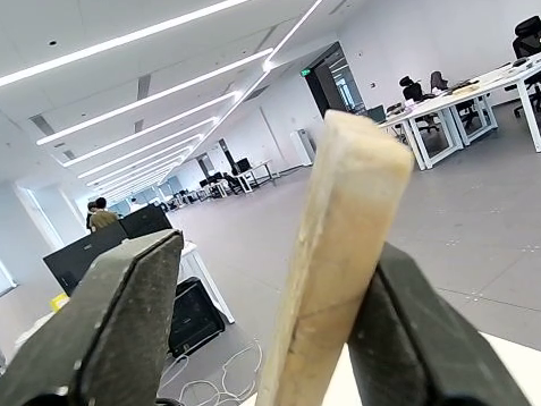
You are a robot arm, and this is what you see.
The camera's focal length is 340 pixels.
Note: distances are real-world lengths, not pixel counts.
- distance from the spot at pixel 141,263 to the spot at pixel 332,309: 4 cm.
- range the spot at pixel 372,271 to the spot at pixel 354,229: 1 cm.
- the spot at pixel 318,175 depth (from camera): 7 cm.
